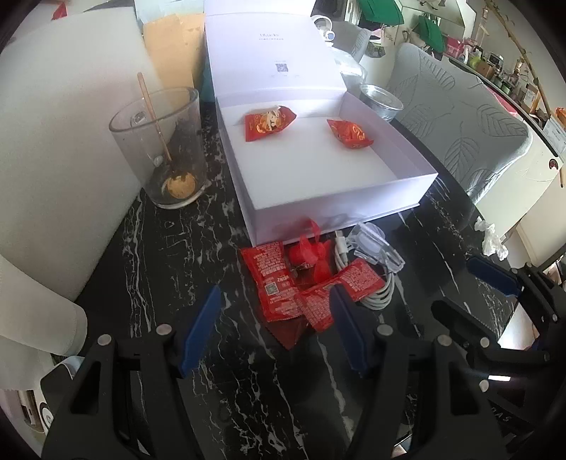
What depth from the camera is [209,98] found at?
1.114ft

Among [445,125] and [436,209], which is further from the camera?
[445,125]

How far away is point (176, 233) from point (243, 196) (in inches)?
3.17

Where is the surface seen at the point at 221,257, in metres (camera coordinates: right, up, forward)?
(-0.049, -0.026, 0.191)

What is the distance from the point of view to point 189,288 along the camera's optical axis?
0.173 meters

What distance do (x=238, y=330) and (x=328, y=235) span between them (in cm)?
12.1

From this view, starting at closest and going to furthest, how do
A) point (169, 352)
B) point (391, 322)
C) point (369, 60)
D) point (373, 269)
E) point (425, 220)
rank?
point (169, 352), point (391, 322), point (373, 269), point (425, 220), point (369, 60)

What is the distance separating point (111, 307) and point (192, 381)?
0.103 m

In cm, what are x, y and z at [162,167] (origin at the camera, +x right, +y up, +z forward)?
(-9.8, 5.3, 16.6)

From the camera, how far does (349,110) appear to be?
0.317 metres

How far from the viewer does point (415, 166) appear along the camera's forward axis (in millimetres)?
228

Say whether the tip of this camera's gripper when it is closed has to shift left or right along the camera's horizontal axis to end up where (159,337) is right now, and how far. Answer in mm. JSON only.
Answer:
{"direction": "left", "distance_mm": 44}

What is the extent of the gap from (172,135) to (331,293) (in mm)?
159

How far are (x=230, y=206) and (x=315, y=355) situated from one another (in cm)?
16.5

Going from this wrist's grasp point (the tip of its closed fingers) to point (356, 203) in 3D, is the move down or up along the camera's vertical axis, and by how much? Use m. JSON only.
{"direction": "up", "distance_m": 0.057}

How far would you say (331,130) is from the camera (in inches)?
11.91

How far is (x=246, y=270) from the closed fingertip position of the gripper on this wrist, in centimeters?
6.1

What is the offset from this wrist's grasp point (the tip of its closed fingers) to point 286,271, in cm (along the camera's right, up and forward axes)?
(0.8, 0.0, 4.1)

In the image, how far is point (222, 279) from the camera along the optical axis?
0.179 metres

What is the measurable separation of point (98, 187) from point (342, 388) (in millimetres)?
290

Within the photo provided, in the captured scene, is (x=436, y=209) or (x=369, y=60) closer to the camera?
(x=436, y=209)

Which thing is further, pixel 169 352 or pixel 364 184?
pixel 364 184

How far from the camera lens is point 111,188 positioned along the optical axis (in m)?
0.183

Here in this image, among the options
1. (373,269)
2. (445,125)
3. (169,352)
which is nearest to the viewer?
(169,352)

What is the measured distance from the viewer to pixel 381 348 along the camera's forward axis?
6.4 centimetres

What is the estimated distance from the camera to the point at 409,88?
1.355ft

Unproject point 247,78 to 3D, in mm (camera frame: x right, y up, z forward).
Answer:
(-42, 223, 267)
